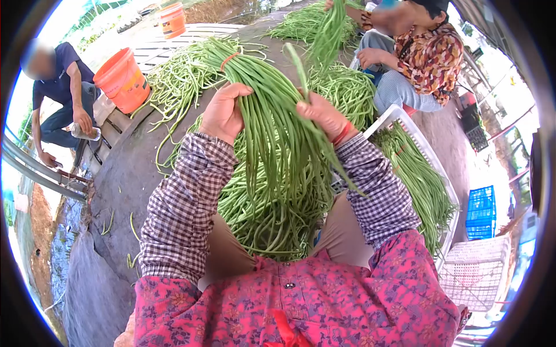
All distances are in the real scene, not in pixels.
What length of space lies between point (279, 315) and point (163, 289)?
12.8cm

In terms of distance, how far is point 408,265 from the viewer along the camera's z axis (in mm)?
159

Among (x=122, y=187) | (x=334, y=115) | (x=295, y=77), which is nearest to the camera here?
(x=334, y=115)

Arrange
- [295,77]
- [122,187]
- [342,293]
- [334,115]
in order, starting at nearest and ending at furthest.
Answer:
1. [342,293]
2. [334,115]
3. [122,187]
4. [295,77]

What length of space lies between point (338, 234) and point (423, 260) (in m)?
0.21

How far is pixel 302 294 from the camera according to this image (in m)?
0.19

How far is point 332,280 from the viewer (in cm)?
22.2

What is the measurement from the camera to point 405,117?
0.56 meters

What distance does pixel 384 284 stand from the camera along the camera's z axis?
0.15 m

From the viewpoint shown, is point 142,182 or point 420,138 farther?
point 142,182

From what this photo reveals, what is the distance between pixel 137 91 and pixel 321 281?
1246 millimetres

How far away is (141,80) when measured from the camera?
0.78 metres

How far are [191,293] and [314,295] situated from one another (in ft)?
0.50

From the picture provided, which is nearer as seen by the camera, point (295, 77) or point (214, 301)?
point (214, 301)

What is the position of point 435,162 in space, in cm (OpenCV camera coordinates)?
(71.7, -4.1, 53.7)

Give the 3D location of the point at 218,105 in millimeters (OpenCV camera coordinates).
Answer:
(-77, -93, 229)

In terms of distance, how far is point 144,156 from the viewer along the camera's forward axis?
2.262 feet

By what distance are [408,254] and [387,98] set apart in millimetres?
631

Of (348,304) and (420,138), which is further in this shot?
(420,138)

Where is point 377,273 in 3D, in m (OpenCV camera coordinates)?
(0.161, 0.157, 0.206)

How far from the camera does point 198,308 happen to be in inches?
5.25

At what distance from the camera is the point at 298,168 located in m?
0.34

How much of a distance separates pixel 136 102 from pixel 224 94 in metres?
1.02
